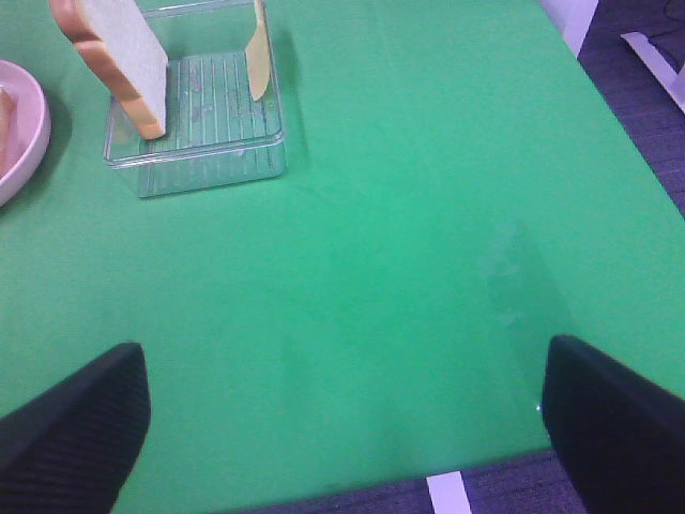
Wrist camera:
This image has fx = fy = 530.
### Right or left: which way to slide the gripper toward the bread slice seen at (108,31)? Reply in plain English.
Relative to the gripper, the bread slice seen at (108,31) is on the left.

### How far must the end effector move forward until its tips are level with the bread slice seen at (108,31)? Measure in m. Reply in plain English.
The forward offset of the bread slice seen at (108,31) from the gripper's fingertips along the tool axis is 0.321 metres.

